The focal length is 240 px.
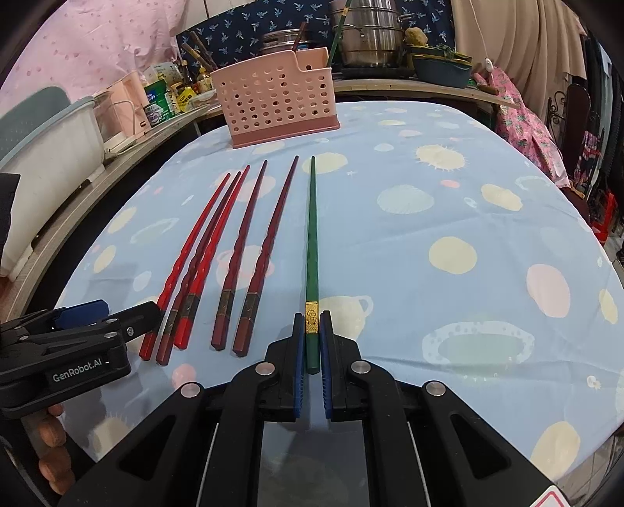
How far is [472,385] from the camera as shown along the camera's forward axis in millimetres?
87

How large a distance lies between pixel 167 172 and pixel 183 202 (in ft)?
0.608

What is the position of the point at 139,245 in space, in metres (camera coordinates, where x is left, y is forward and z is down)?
(0.196, 0.221, -0.018)

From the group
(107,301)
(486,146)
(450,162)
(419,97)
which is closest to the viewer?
(107,301)

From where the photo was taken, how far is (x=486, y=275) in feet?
0.411

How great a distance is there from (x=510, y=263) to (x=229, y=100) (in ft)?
1.351

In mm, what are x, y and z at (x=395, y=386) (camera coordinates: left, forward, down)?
(-25, 64, 38)

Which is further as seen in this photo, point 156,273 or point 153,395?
point 156,273

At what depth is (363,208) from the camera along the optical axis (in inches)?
7.50

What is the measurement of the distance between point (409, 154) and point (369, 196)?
0.340 ft

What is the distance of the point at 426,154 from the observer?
24.3cm

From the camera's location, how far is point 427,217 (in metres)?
0.170

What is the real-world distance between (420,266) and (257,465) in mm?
136

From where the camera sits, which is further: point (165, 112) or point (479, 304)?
point (165, 112)

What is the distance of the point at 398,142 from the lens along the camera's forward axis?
0.895ft

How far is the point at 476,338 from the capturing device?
0.336ft

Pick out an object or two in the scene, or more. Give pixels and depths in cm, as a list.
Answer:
- pink perforated utensil holder [275,103]: 31.4 cm
- green chopstick [312,233]: 17.5 cm
- blue spotted cloth [448,218]: 16.6 cm

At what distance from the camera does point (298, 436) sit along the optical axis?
3.50 inches
